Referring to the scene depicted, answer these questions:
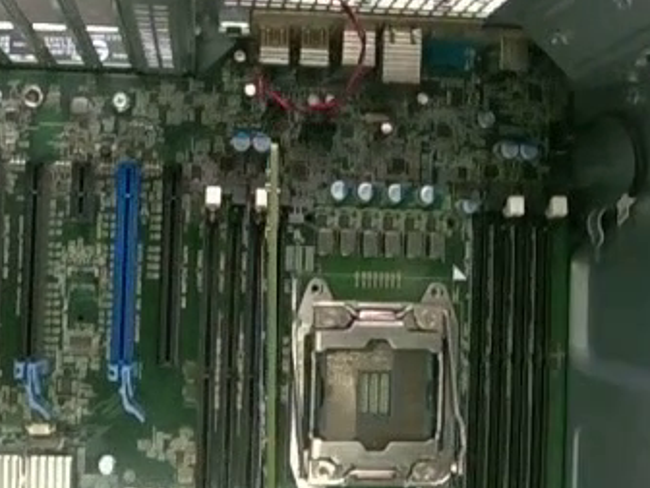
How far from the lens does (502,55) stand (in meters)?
0.348

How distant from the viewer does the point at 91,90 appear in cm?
34.1

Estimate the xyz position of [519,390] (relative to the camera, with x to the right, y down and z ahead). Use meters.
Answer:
(0.089, 0.068, 0.364)

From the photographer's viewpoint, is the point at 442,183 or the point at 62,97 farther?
the point at 442,183

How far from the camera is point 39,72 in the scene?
33.7 centimetres

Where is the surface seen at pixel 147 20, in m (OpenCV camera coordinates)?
(-0.064, -0.081, 0.270)

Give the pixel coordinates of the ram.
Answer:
(275, 303)

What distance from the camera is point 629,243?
0.332 m

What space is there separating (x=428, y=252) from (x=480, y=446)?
9.3 centimetres

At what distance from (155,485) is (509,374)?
0.560ft

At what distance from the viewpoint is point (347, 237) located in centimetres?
35.1

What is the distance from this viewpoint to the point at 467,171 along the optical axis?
1.207ft

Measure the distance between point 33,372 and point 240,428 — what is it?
9.5 cm

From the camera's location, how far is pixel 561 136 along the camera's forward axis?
0.376 metres

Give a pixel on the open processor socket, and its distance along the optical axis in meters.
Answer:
(372, 384), 0.353 meters

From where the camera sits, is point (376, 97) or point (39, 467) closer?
point (39, 467)

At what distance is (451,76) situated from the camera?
36.8 centimetres

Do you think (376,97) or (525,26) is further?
(376,97)

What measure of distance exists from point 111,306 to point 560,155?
22.2 centimetres
